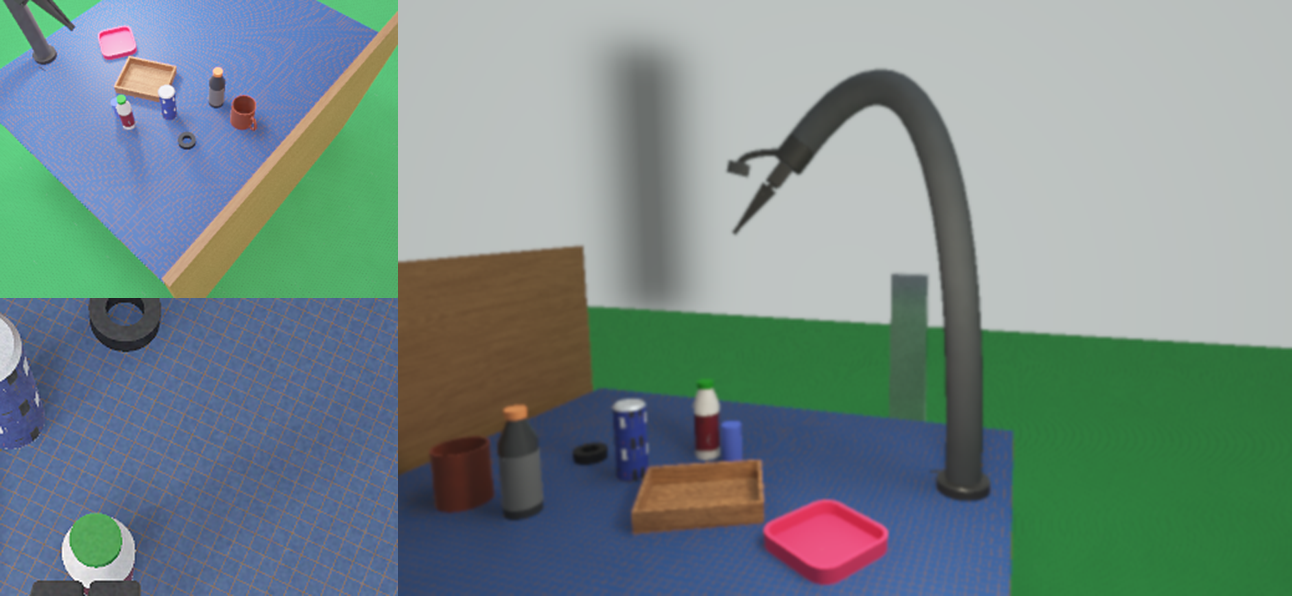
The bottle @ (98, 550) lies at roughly 37.5 cm from the camera.
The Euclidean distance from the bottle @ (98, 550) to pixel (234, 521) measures 18.4 cm.
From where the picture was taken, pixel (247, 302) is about 59.9 cm away.
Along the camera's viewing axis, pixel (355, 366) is 59.1 cm out.
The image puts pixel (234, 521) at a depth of 53.8 cm.
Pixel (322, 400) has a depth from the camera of 57.8 cm.
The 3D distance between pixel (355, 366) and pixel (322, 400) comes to 4.4 cm.
